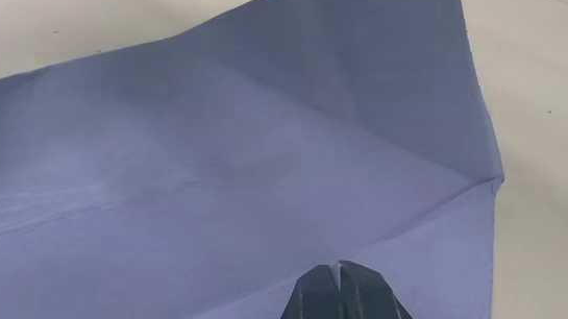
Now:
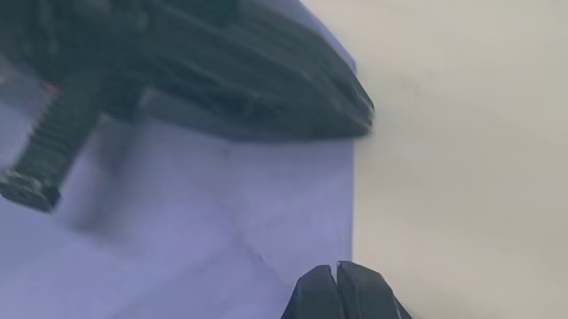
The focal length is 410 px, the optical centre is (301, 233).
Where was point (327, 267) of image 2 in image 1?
on the gripper
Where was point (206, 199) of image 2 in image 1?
out of view
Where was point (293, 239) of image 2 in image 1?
out of view
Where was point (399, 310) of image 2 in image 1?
on the gripper
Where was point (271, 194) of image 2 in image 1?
out of view
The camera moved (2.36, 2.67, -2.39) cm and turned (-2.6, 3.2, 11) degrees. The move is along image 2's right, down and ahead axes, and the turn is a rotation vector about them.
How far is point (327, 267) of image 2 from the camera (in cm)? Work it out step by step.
In image 1: it moves with the camera, so can't triangulate
Depth ≈ 8.6 cm
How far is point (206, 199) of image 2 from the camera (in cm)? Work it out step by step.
In image 1: out of view, so can't triangulate
Depth ≈ 11.6 cm
